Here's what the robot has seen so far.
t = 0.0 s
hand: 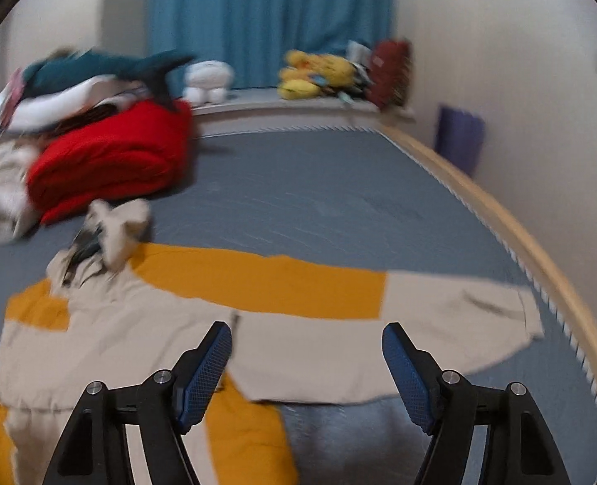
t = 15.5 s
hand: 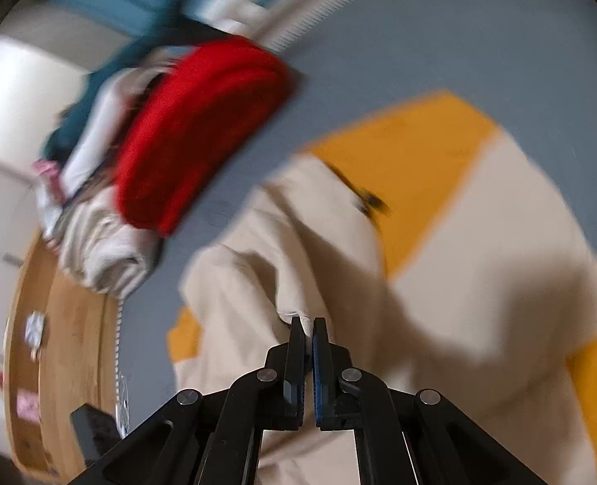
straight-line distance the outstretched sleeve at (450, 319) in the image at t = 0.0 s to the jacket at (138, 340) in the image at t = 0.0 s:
45.7cm.
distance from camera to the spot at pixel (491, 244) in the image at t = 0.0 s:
48.4cm.
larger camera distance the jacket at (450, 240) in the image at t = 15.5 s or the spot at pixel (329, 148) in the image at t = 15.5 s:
The spot at pixel (329, 148) in the image at t = 15.5 s.
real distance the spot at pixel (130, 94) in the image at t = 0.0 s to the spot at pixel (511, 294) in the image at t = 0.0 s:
109.9cm.
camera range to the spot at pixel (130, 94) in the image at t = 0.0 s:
57.8cm.
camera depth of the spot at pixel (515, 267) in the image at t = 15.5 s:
12.4cm.
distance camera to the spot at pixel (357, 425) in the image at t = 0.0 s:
23.2cm.
